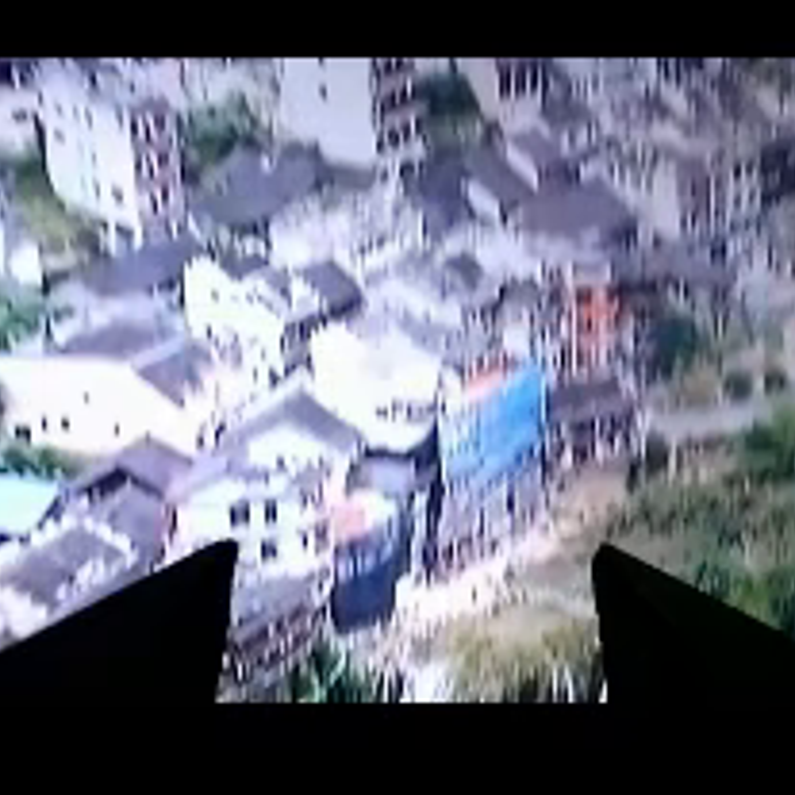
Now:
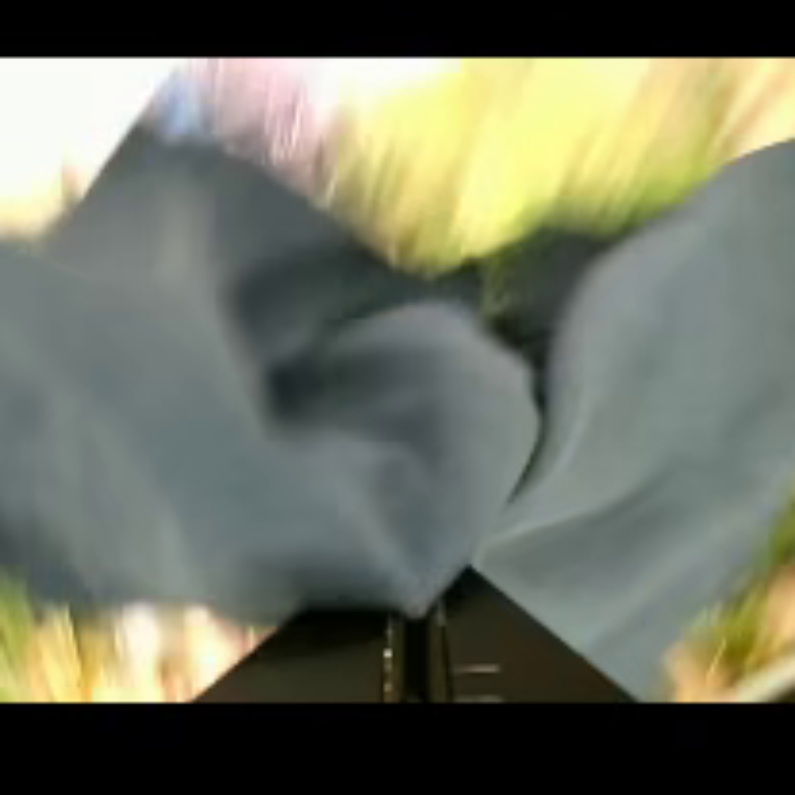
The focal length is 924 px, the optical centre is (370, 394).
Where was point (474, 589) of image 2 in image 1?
on the gripper
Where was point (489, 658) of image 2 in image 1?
on the gripper
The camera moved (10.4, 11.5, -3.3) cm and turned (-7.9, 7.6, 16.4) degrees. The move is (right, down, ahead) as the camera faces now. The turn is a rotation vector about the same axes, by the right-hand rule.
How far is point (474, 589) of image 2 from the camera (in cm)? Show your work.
Match in image 1: it moves with the camera, so can't triangulate
Depth by eye ≈ 14.4 cm
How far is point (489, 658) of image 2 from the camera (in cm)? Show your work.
Match in image 1: it moves with the camera, so can't triangulate
Depth by eye ≈ 12.3 cm
